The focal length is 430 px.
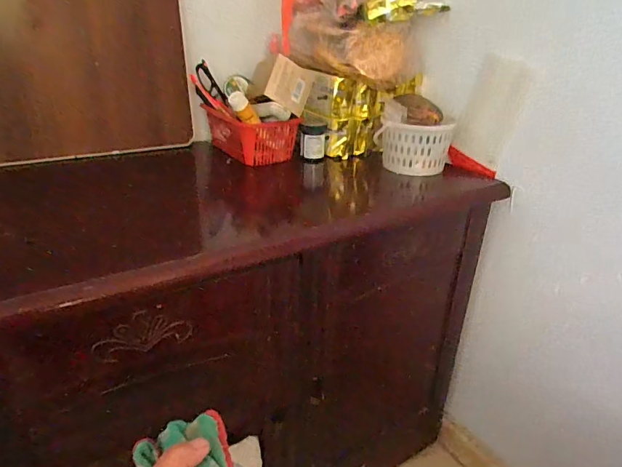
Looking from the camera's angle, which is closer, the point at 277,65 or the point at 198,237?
the point at 277,65

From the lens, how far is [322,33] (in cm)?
77.4

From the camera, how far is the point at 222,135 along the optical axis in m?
0.854

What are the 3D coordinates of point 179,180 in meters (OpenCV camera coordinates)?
(-0.289, -0.115, 0.942)

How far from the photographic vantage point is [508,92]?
75.9 centimetres

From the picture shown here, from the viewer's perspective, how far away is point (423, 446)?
3.347ft

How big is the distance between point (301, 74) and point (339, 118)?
12.7 centimetres

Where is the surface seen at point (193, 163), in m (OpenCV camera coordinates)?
(-0.256, -0.153, 0.936)

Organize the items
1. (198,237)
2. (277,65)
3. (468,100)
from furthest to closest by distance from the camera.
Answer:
(198,237) > (468,100) > (277,65)

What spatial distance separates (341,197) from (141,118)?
44.4cm

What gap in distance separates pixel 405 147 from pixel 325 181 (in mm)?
192

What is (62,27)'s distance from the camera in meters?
0.743

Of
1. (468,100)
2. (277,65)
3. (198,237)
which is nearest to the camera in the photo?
(277,65)

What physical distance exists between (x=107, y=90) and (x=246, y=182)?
32.0cm

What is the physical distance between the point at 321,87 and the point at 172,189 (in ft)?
1.272

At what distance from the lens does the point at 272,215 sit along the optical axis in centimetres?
87.2

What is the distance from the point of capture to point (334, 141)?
859 mm

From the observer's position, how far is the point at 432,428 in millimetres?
1028

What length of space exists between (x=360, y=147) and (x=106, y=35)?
20.37 inches

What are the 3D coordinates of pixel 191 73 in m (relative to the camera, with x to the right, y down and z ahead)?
(-0.235, -0.315, 0.846)

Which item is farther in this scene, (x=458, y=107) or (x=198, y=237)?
(x=198, y=237)

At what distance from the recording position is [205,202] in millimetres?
974

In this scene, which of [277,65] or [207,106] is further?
[207,106]
